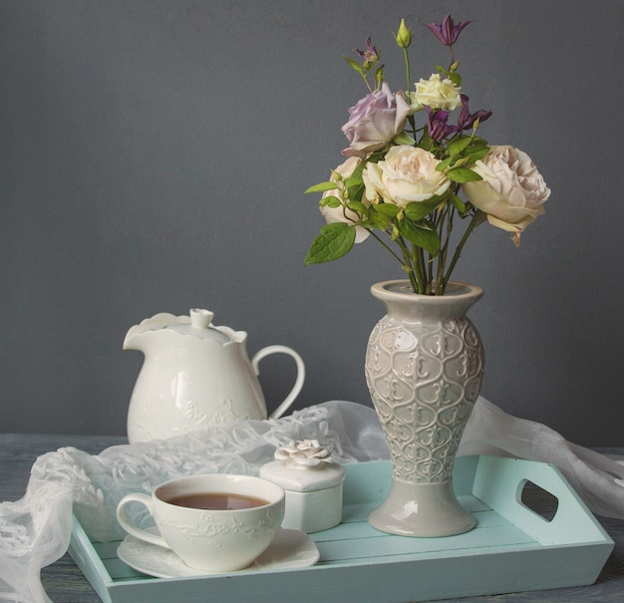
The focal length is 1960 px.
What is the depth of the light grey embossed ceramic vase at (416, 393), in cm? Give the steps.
Opposite edges: (448, 282), (434, 536)
Actual size ≈ 21.3 cm
Size in the image = √((448 - 434)² + (536 - 282)²) = 254 px
Depth = focal length × actual size / size in the image = 1960 × 21.3 / 254 = 164.4 cm
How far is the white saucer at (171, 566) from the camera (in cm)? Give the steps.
Opposite edges: (120, 559), (318, 548)
Actual size ≈ 15.8 cm
Size in the image = √((318 - 120)² + (559 - 548)²) = 198 px
Depth = focal length × actual size / size in the image = 1960 × 15.8 / 198 = 156.4 cm
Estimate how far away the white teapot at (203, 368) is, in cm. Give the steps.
Opposite edges: (136, 377), (304, 377)
Actual size ≈ 15.6 cm
Size in the image = 304 - 136 = 168 px
Depth = focal length × actual size / size in the image = 1960 × 15.6 / 168 = 182.0 cm
